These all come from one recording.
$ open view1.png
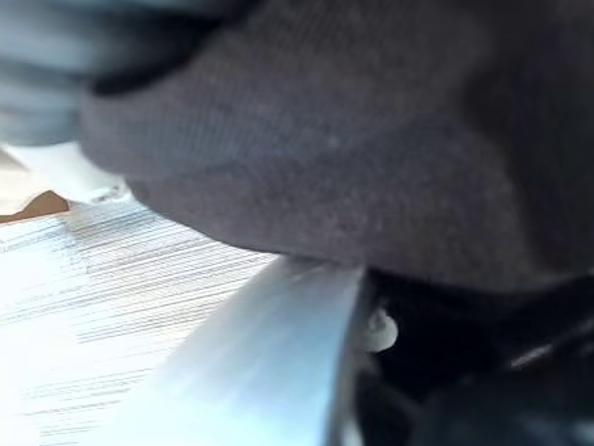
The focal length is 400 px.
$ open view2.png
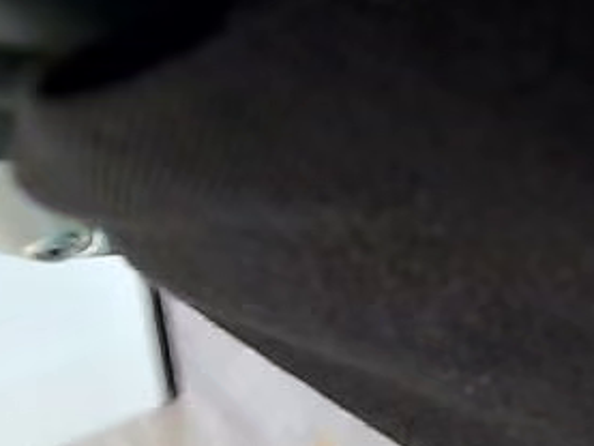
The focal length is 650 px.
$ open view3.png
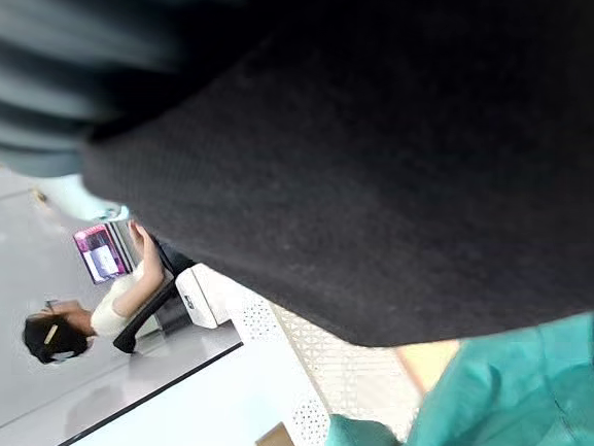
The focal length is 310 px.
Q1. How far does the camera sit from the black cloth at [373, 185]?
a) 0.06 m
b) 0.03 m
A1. a

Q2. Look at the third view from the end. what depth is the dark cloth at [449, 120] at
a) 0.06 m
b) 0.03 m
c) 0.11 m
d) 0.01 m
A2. a

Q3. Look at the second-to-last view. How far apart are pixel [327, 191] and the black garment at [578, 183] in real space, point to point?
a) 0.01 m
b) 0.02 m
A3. b

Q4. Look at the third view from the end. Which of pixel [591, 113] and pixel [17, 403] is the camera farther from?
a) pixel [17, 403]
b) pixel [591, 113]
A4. a

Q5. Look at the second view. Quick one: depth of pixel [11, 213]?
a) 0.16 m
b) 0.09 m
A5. b

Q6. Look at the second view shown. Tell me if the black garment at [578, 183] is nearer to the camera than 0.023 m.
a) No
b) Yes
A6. a

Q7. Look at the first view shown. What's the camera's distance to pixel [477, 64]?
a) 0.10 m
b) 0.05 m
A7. b

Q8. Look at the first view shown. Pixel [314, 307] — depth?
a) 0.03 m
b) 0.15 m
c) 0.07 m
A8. c

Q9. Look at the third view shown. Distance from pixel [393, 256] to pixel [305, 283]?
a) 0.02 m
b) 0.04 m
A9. a

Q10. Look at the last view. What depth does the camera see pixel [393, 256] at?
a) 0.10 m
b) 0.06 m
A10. b

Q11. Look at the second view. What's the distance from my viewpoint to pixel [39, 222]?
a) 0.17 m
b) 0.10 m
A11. b

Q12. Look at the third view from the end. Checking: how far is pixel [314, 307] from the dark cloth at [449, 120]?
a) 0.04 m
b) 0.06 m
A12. a

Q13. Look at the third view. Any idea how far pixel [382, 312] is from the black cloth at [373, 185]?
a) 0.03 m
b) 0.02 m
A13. a

